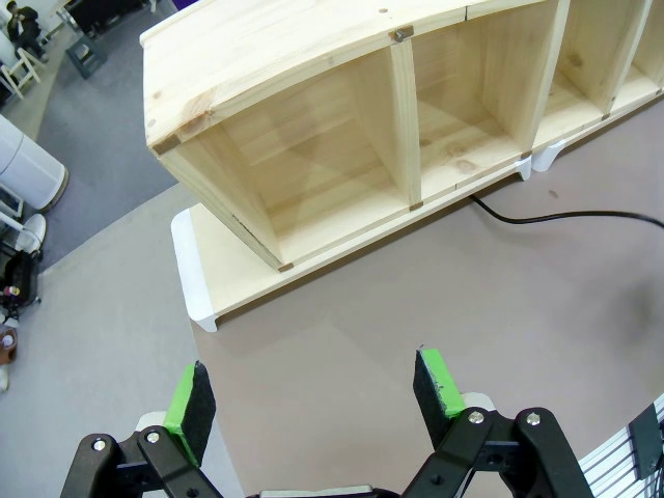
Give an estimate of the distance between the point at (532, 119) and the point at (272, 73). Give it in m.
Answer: 0.343 meters
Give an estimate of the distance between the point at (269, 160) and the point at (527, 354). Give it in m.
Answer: 0.464 meters
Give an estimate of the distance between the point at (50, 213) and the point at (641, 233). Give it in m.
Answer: 2.990 meters
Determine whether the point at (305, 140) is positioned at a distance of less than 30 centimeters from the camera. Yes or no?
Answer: No
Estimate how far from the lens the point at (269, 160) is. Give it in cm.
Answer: 55.9 centimeters
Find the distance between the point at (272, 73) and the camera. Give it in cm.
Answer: 24.6 centimeters
